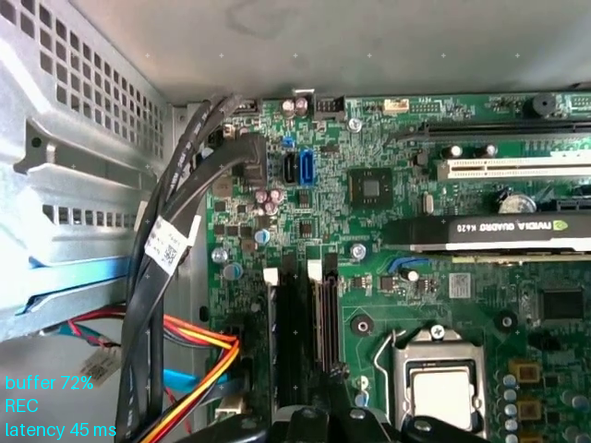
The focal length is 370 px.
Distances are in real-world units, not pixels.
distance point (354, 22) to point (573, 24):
0.082 meters
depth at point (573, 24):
0.135 meters
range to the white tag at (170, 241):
0.120 meters
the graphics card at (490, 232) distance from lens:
0.119 meters
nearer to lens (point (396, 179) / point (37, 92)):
point (37, 92)
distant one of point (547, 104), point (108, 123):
point (547, 104)
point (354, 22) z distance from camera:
0.130 meters
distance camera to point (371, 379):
0.187 meters
